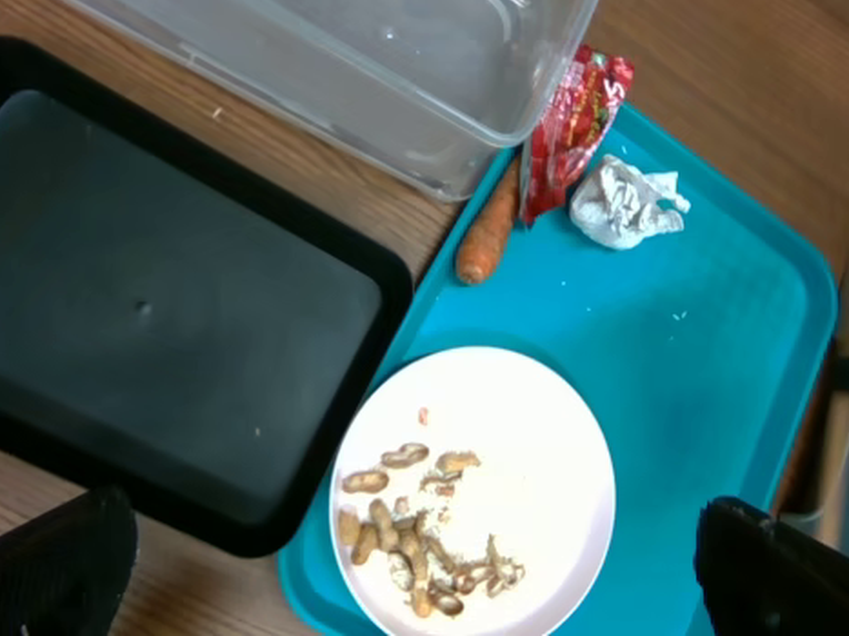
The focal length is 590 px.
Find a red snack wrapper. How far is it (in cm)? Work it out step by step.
Pixel: (568, 135)
Endpoints: (521, 218), (609, 59)
Size in pixels = √((609 − 521)² + (218 − 59)²) = 182 px
Physical size ≈ 12.8 cm
Distance from the camera = focal length × physical size ÷ size in pixels = 590 × 12.8 ÷ 182 = 41.5 cm
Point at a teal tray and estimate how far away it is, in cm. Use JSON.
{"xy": [680, 324], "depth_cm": 44.1}
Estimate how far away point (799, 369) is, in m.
0.459
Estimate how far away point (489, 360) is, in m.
0.378
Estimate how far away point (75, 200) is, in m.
0.338
